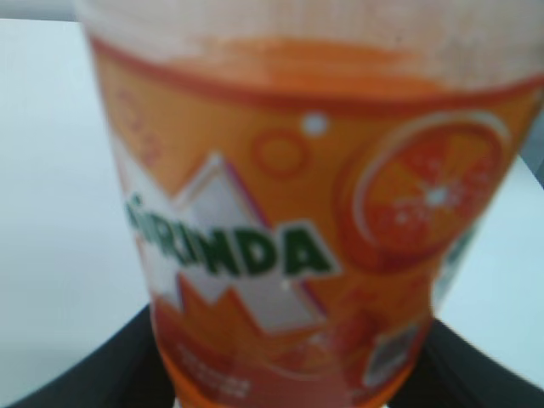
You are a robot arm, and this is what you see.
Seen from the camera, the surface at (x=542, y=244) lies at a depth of 24.2 cm.
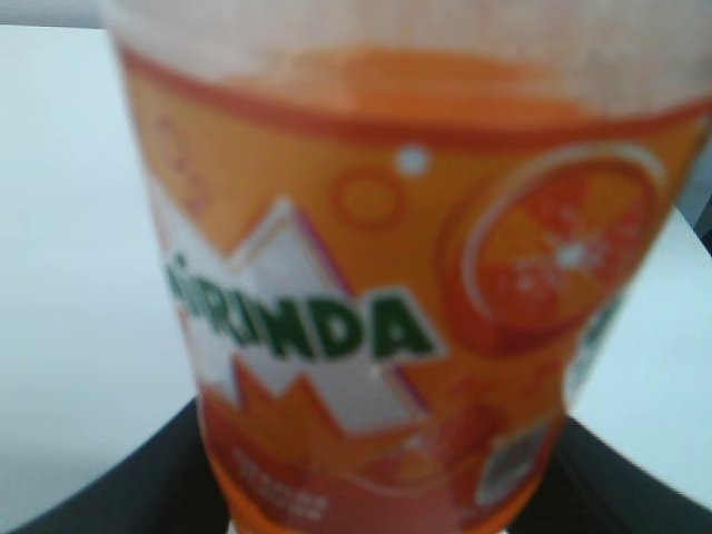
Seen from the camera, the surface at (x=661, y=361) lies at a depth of 22.4 cm.
